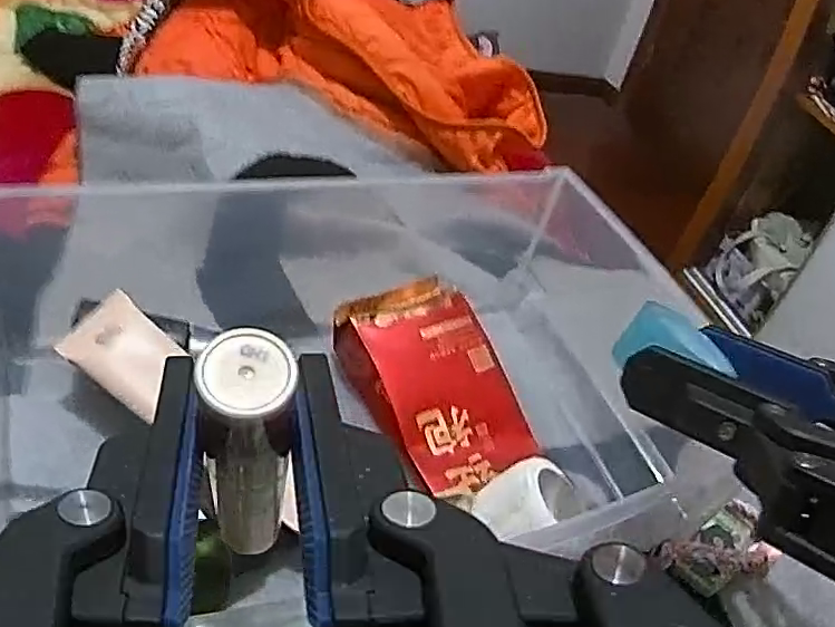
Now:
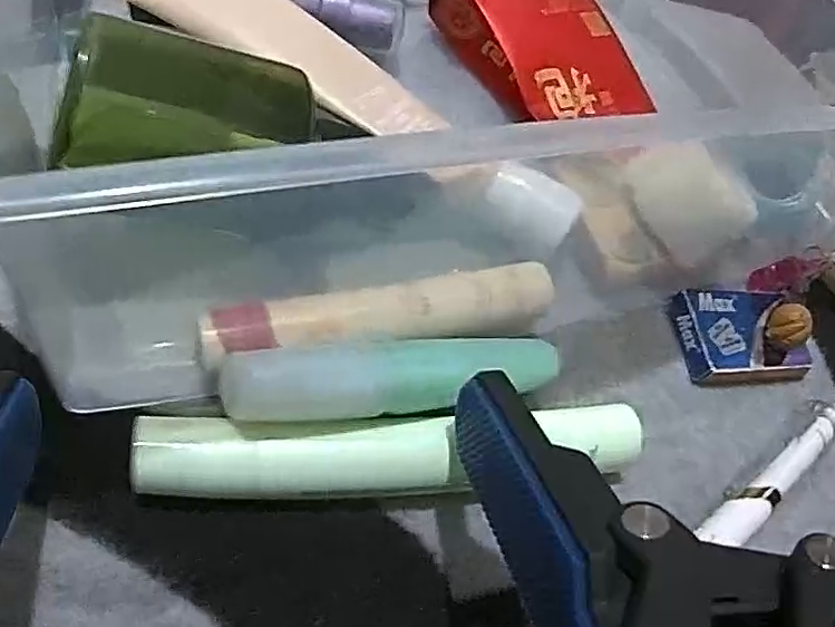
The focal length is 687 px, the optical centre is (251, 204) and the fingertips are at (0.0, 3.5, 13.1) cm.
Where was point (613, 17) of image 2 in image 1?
[503, 338]
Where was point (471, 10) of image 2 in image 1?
[364, 357]
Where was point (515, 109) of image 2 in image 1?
[397, 444]
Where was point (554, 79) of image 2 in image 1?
[434, 419]
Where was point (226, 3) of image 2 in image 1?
[149, 374]
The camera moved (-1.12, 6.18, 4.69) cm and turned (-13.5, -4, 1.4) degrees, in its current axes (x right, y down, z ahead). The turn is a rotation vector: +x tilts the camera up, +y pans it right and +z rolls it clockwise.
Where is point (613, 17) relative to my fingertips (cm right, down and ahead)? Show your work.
In image 1: (503, 338)
Lens distortion: too large to triangulate
Depth by eye ≈ 26.6 cm
Right of the camera ≈ 16.1 cm
Down from the camera ≈ -8.3 cm
Offset = (right, down, depth) − fingertips = (16.1, -8.3, 26.6) − (0.0, 3.5, 13.1) = (16.1, -11.8, 13.5) cm
Is that point where the fingertips would close? no
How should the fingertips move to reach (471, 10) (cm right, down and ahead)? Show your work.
In image 1: (364, 357)
Lens distortion: too large to triangulate
Depth by eye ≈ 21.6 cm
Right of the camera ≈ 7.4 cm
Down from the camera ≈ -6.5 cm
Offset = (right, down, depth) − fingertips = (7.4, -6.5, 21.6) − (0.0, 3.5, 13.1) = (7.4, -10.0, 8.5) cm
Is that point where the fingertips would close? no
